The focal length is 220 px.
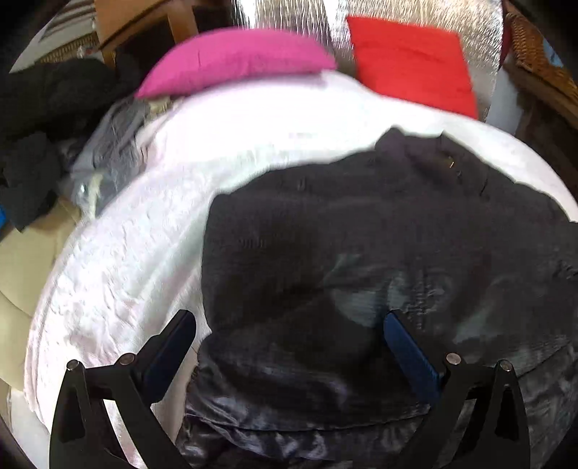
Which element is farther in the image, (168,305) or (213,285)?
(168,305)

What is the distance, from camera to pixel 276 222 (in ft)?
0.503

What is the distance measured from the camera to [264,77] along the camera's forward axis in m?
0.335

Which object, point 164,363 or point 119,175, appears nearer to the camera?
point 164,363

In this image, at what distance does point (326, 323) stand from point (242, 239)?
7.9cm

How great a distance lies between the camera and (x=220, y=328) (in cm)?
11.6

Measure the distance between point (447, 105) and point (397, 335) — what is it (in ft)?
2.118

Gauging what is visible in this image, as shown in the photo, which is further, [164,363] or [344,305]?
[344,305]

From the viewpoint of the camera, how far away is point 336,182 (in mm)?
205

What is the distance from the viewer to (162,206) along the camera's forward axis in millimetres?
268

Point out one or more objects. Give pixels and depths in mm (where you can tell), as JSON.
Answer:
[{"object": "white bedspread", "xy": [144, 252], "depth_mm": 215}, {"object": "grey garment", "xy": [115, 144], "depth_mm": 308}, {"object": "pink pillow", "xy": [231, 57]}, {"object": "black padded jacket", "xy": [361, 223], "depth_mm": 144}, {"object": "red pillow", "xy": [412, 61]}]

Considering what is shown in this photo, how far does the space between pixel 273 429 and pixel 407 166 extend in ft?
0.836

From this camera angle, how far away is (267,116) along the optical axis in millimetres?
332

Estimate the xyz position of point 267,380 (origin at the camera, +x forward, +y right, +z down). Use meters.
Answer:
(0.094, -0.010, 0.064)

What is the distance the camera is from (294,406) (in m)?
0.084

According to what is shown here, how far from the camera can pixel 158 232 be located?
231 millimetres

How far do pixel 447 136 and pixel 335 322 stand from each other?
338mm

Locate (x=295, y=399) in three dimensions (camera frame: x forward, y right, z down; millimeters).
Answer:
(86, 3, 71)
